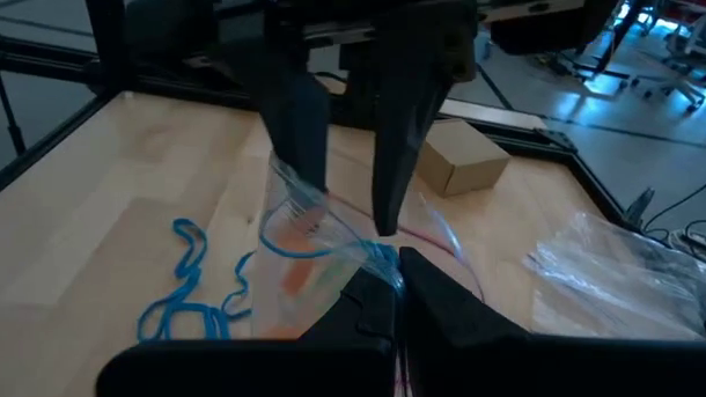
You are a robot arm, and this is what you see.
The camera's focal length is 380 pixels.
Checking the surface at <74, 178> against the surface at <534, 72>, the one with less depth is the surface at <74, 178>.
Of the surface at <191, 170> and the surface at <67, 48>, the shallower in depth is the surface at <191, 170>.
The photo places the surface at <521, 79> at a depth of 3425 millimetres.
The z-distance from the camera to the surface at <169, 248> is 354 millimetres.
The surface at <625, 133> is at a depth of 2863 millimetres.
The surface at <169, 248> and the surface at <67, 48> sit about 460 millimetres from each other.
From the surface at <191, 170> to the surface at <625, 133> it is 3367 millimetres.
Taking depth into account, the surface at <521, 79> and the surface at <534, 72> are 366 millimetres apart.
